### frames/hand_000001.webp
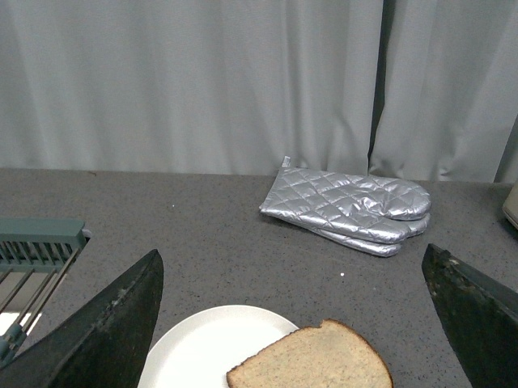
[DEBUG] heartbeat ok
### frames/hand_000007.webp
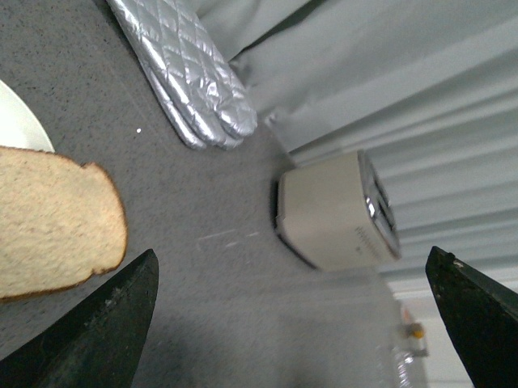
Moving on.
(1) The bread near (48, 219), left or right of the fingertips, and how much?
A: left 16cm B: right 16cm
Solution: A: left 16cm
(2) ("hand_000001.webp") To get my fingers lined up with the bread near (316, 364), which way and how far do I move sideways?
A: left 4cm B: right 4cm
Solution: B: right 4cm
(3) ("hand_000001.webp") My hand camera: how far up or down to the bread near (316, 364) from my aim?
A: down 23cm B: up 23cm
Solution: A: down 23cm
